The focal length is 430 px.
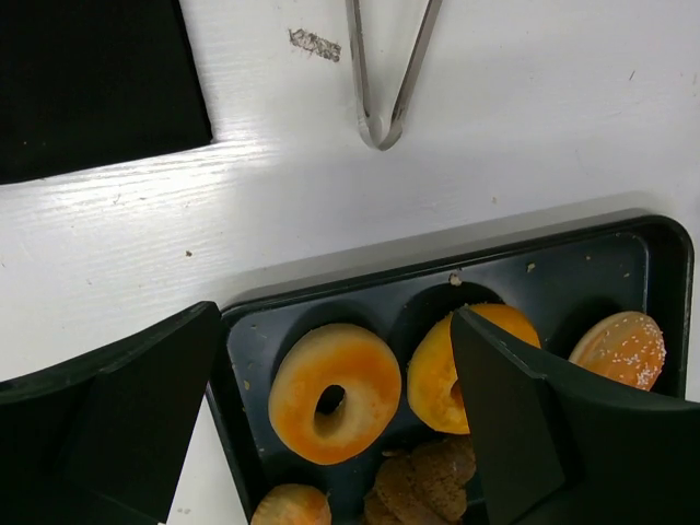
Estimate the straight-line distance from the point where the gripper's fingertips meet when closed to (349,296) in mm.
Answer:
139

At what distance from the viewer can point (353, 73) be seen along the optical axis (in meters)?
0.252

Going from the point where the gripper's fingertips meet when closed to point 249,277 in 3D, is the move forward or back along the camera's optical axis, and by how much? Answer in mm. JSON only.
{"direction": "forward", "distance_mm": 127}

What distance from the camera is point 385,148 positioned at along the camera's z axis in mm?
266

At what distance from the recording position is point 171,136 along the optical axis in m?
0.241

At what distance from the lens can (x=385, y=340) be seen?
0.989 feet

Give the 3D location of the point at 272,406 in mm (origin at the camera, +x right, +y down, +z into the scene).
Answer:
(-49, 90, 275)

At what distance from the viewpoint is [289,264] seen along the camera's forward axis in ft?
0.913

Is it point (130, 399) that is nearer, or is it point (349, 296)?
point (130, 399)

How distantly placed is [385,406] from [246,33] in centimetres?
23.7

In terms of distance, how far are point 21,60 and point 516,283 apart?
32.2 cm

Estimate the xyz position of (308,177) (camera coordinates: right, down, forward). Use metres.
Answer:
(-0.025, -0.055, 0.265)

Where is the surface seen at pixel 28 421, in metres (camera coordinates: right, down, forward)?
(-0.048, 0.023, 0.064)

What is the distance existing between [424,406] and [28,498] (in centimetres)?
24.2

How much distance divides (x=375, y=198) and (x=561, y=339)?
7.12 inches

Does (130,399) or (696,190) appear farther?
(696,190)

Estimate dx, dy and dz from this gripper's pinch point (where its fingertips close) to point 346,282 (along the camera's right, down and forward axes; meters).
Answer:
(0.004, -0.007, 0.119)

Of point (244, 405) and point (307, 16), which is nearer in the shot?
point (307, 16)

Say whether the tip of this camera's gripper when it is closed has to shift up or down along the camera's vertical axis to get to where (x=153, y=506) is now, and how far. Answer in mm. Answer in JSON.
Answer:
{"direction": "down", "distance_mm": 42}

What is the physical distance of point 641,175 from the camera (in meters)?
0.296

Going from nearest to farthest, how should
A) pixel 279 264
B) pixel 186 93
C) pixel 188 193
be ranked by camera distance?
1. pixel 186 93
2. pixel 188 193
3. pixel 279 264

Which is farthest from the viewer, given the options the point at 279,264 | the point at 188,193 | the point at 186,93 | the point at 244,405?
the point at 244,405

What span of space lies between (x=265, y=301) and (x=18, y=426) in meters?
0.201

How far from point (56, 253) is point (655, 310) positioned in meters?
0.415

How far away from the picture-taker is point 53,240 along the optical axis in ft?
0.833

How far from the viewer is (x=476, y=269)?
29.7 centimetres

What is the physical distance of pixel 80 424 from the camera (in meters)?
0.076
